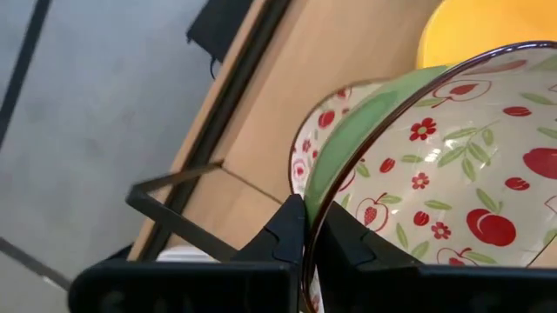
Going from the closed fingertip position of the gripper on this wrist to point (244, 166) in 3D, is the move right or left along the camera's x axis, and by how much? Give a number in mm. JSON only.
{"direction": "left", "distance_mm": 48}

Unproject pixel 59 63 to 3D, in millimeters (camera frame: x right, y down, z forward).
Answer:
(-958, -416, 1204)

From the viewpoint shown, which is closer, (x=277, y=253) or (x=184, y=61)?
(x=277, y=253)

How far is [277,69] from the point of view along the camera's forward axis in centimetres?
27.4

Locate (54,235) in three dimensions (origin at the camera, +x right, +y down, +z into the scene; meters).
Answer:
(-1.044, 0.351, 1.282)

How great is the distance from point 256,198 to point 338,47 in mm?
181

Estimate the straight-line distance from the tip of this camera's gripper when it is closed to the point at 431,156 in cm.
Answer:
7.3

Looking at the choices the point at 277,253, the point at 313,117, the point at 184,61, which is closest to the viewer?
the point at 277,253

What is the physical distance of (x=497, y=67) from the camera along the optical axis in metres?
0.104

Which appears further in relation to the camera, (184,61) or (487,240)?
(184,61)

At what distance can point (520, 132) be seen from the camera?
0.413 feet

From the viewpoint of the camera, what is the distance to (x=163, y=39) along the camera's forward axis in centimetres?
113.3

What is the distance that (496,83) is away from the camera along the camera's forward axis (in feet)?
0.373

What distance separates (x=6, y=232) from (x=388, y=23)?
1.813 metres

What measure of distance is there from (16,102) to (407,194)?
5.561 ft

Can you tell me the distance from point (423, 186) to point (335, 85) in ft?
0.505

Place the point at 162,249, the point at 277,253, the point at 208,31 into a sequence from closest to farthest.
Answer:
the point at 277,253 < the point at 162,249 < the point at 208,31

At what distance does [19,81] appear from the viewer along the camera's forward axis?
4.061 ft

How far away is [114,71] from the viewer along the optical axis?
117.3 cm

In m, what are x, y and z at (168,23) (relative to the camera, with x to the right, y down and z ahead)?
(-0.454, -0.546, 1.126)

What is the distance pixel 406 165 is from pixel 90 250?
1509mm

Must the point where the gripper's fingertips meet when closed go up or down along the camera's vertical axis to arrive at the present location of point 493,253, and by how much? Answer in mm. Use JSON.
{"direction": "down", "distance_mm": 28}

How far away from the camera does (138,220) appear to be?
1.210m

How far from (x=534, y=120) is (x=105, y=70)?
140.3 centimetres

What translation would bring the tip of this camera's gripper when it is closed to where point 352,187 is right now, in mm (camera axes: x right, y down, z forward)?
(24, -6, 23)

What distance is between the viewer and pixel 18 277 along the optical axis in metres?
1.329

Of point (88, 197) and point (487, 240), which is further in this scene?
point (88, 197)
